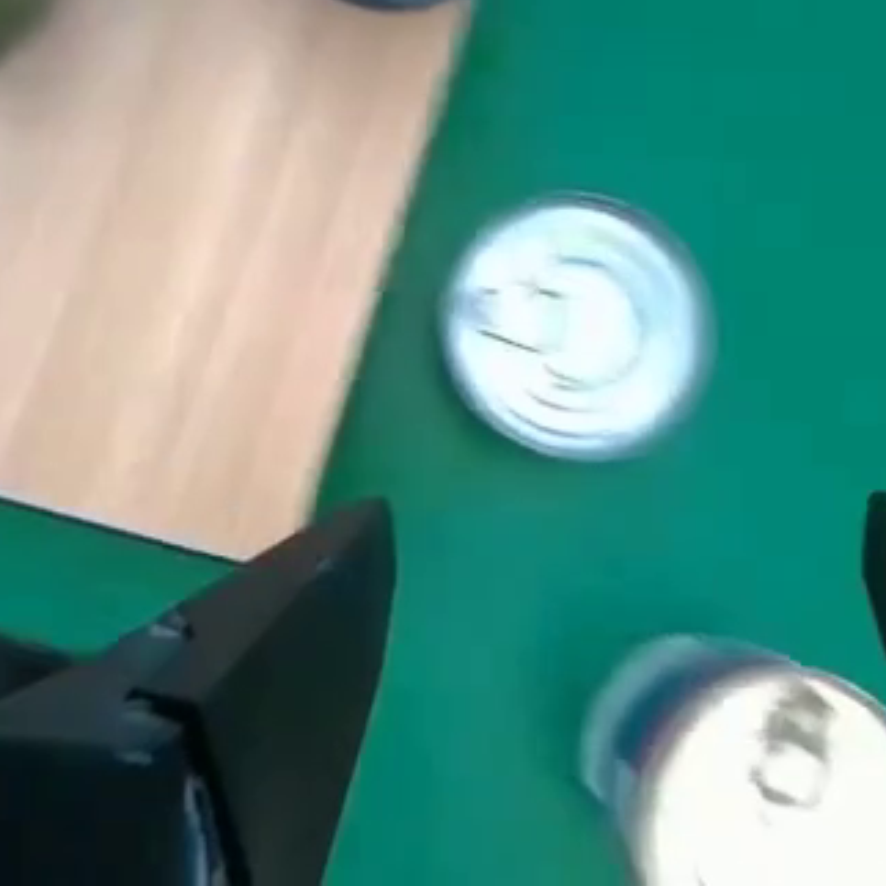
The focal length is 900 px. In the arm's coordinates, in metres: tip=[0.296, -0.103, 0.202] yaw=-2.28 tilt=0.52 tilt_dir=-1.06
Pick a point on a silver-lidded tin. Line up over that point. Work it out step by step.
Silver-lidded tin: at (747, 766)
Where the gripper would land: (451, 523)
Gap right in the picture ≈ 0.076 m
Gap up in the picture ≈ -0.067 m
Picture right, in the arm's axes = (cos(yaw), sin(yaw)) = (cos(-2.28), sin(-2.28)) = (-0.651, -0.759)
Picture up, in the arm's axes = (-sin(yaw), cos(yaw)) = (0.759, -0.651)
Move = gap right · picture right + gap up · picture up = 0.076 · (-0.651, -0.759) + (-0.067) · (0.759, -0.651) = (-0.100, -0.014) m
Goal = tip + move = (0.296, -0.103) + (-0.100, -0.014) = (0.196, -0.117) m
Length of the move = √((-0.100)² + (-0.014)²) = 0.101 m
Already lined up (within 0.02 m)? 0.101 ≥ 0.02, so no
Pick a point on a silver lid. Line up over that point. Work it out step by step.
Silver lid: at (576, 306)
Where the gripper would land: (451, 523)
Gap right in the picture ≈ 0.037 m
Gap up in the picture ≈ 0.070 m
Picture right, in the arm's axes = (cos(yaw), sin(yaw)) = (cos(-2.28), sin(-2.28)) = (-0.651, -0.759)
Picture up, in the arm's axes = (-sin(yaw), cos(yaw)) = (0.759, -0.651)
Move = gap right · picture right + gap up · picture up = 0.037 · (-0.651, -0.759) + 0.070 · (0.759, -0.651) = (0.029, -0.074) m
Goal = tip + move = (0.296, -0.103) + (0.029, -0.074) = (0.325, -0.177) m
Length of the move = √(0.029² + (-0.074)²) = 0.079 m
Already lined up (within 0.02 m)? 0.079 ≥ 0.02, so no
